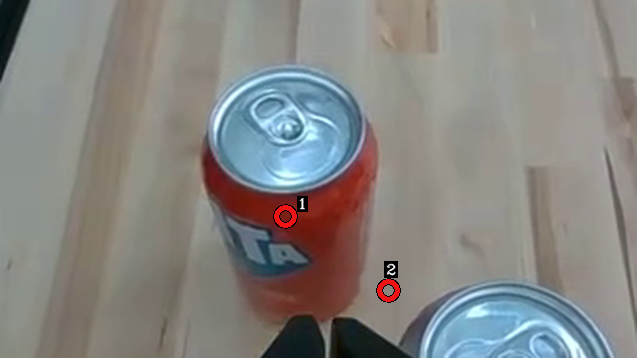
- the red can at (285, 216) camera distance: 0.21 m
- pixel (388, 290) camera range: 0.32 m
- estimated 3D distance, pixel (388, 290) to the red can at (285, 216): 0.12 m
